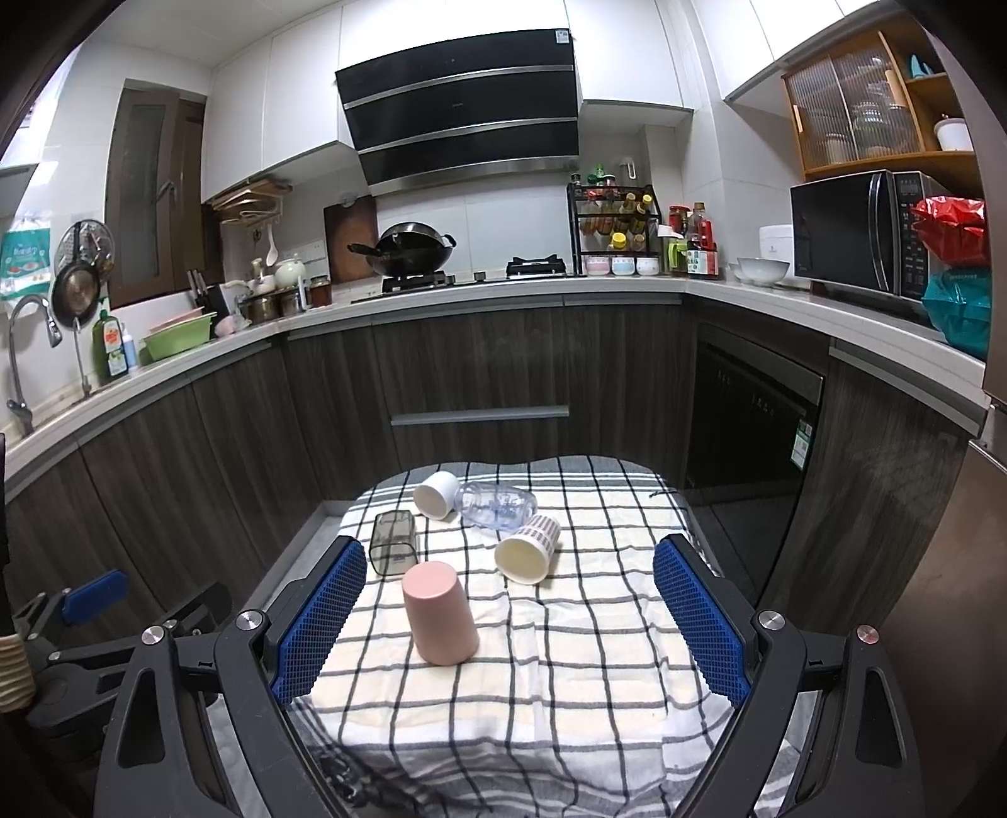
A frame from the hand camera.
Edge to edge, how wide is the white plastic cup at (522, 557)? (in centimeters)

About 6.6 cm.

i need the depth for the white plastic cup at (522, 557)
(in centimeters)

About 48.3 cm.

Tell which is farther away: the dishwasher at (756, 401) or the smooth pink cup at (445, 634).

The dishwasher.

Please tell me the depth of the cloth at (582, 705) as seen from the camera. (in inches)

About 12.3 in.

